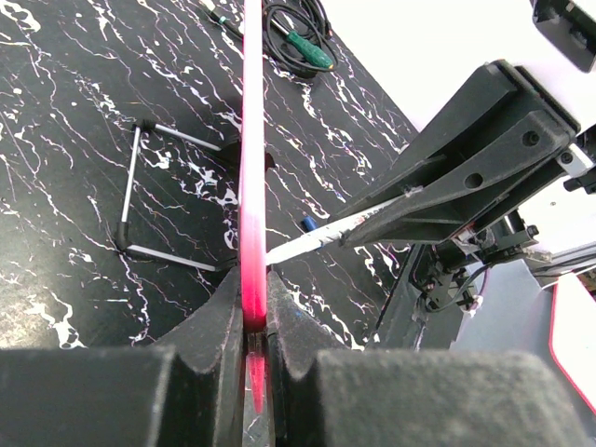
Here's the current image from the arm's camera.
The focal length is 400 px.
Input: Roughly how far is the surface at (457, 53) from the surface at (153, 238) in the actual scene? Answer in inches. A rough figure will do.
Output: 26
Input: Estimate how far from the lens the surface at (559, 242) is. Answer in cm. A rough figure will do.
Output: 85
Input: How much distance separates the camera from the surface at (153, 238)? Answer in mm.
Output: 375
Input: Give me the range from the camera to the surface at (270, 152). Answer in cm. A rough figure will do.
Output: 53
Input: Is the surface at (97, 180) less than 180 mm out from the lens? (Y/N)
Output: N
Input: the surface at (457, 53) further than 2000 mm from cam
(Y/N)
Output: N
